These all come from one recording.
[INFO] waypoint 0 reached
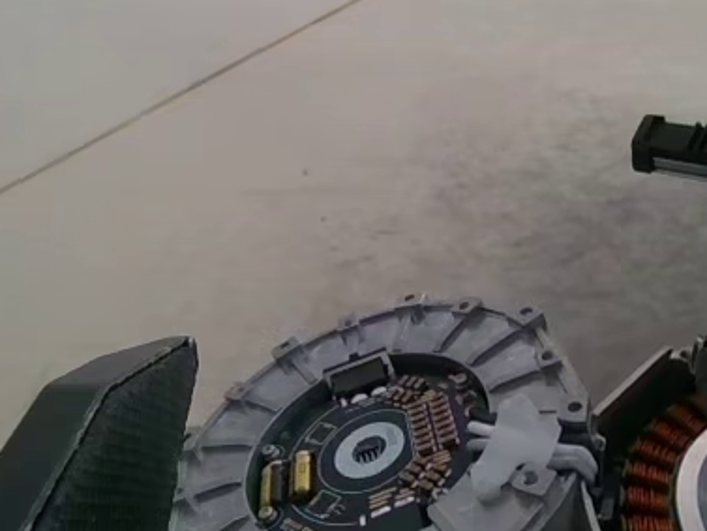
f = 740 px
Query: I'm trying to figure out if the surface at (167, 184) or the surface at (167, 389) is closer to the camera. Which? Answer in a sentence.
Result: The surface at (167, 389) sits closer.
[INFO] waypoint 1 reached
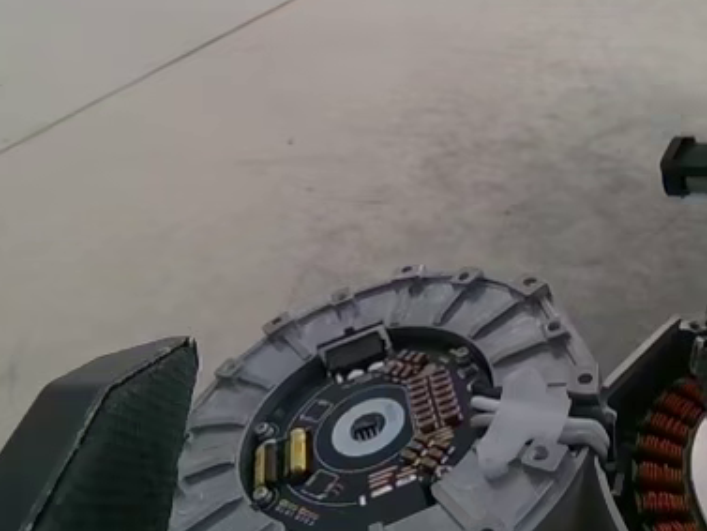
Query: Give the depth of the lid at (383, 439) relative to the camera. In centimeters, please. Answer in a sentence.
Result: It's 13.5cm away.
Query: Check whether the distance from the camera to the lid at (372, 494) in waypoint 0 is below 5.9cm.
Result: no
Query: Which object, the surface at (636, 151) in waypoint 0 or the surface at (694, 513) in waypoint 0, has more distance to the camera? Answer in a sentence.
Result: The surface at (636, 151) in waypoint 0 is farther.
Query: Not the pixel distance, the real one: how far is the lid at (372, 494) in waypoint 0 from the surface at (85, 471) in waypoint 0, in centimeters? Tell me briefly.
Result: About 7.7cm, straight-line.
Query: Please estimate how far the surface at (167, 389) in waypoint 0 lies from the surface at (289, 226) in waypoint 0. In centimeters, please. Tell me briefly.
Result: Straight line: 18.9cm.
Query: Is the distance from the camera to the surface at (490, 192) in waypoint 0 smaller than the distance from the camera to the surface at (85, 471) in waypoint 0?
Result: no
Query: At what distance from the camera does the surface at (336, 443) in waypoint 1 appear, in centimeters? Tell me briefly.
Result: 13.7cm from the camera.
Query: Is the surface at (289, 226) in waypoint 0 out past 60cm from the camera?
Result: no
